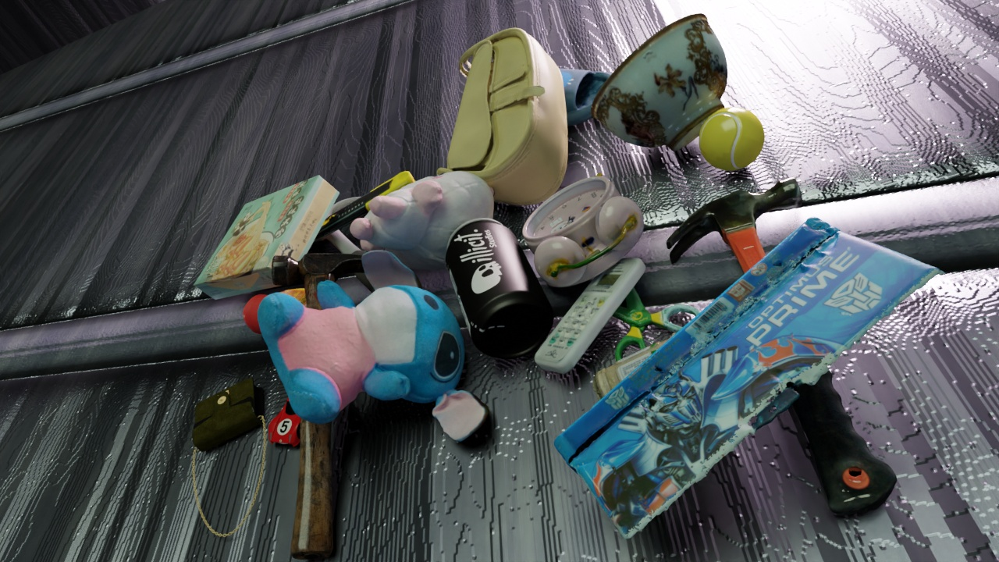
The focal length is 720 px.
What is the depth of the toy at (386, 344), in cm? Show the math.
Edge pixels: (262, 337), (463, 338)
Real size ~ 18.6 cm
Apparent size = sqrt((463 - 262)**2 + (338 - 337)**2) = 201 px
Distance = focal length * real size / apparent size = 720 * 18.6 / 201 = 66.6 cm
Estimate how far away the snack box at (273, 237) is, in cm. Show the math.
Edge pixels: (308, 179), (232, 296)
Real size ~ 18.1 cm
Apparent size = sqrt((308 - 232)**2 + (296 - 179)**2) = 140 px
Distance = focal length * real size / apparent size = 720 * 18.1 / 140 = 93.1 cm
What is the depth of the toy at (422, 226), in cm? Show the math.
Edge pixels: (349, 229), (493, 193)
Real size ~ 16.0 cm
Apparent size = sqrt((493 - 349)**2 + (229 - 193)**2) = 148 px
Distance = focal length * real size / apparent size = 720 * 16.0 / 148 = 77.8 cm
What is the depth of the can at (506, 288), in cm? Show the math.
Edge pixels: (475, 219), (522, 356)
Real size ~ 14.3 cm
Apparent size = sqrt((522 - 475)**2 + (356 - 219)**2) = 145 px
Distance = focal length * real size / apparent size = 720 * 14.3 / 145 = 71.0 cm
